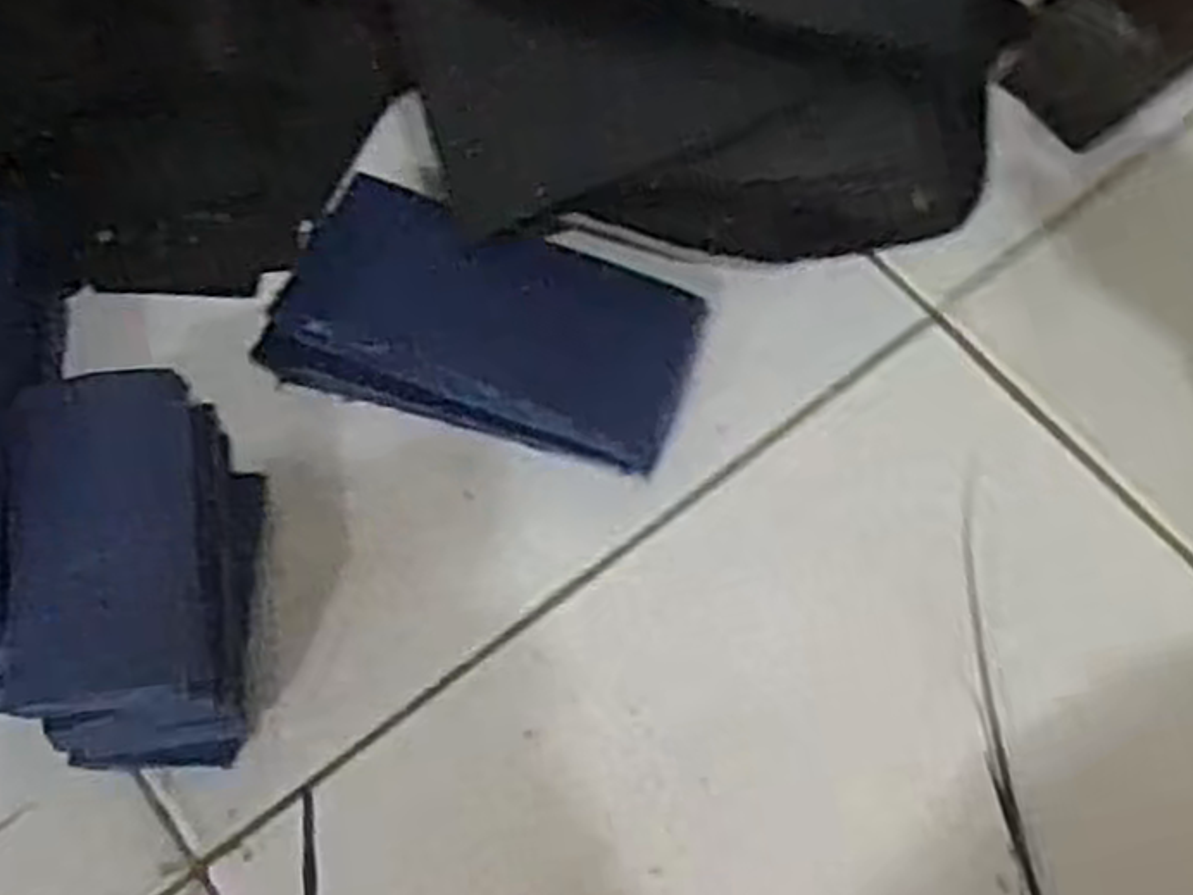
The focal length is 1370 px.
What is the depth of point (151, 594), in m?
0.48
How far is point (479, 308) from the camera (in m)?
0.59
